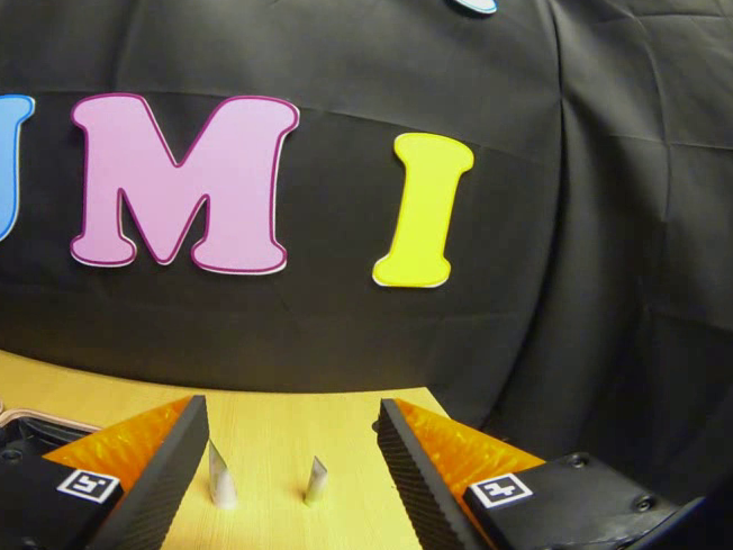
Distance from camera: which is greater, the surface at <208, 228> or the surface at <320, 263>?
The surface at <320, 263>
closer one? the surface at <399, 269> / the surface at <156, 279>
The surface at <156, 279>
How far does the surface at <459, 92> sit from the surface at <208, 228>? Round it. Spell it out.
Fifty-two centimetres
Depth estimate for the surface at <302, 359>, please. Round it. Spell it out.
Sixty-six centimetres
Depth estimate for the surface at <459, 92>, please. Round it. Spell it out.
Fifty-seven centimetres
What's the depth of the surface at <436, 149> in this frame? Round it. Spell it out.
Fifty-eight centimetres
